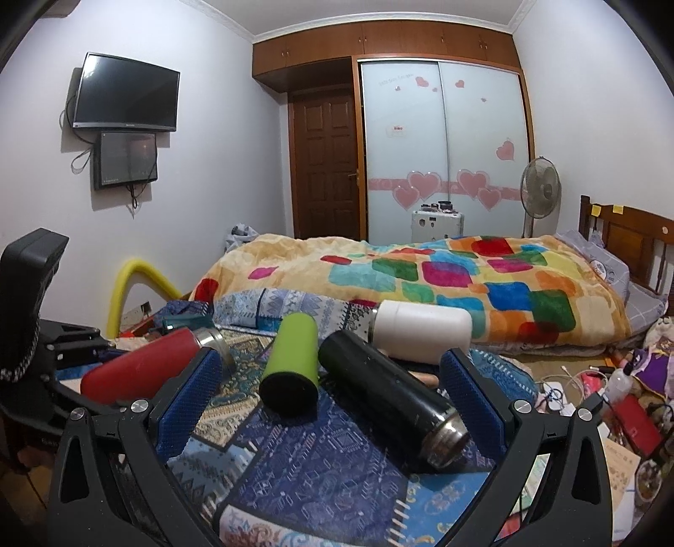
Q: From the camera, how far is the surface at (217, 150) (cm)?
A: 170.6 cm
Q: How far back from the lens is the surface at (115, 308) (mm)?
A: 989 mm
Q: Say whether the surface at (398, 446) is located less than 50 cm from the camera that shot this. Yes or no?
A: yes
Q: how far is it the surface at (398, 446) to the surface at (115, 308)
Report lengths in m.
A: 1.391 m
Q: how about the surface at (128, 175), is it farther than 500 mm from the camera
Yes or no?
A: yes
